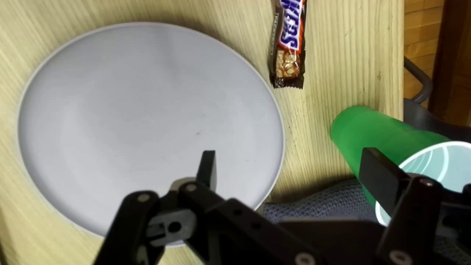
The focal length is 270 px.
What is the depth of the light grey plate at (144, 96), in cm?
26.0
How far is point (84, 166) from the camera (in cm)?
28.7
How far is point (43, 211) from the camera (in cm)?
30.9
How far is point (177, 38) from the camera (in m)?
0.237
